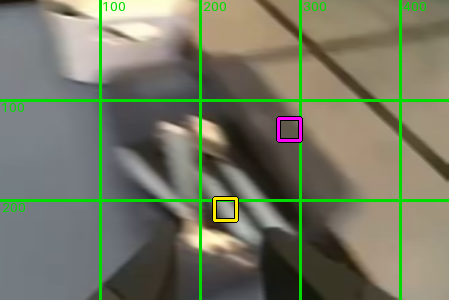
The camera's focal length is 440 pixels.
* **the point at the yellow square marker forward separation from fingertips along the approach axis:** 0.244 meters
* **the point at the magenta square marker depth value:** 0.353 meters
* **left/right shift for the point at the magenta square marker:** 0.085 meters to the right
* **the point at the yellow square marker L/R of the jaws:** right
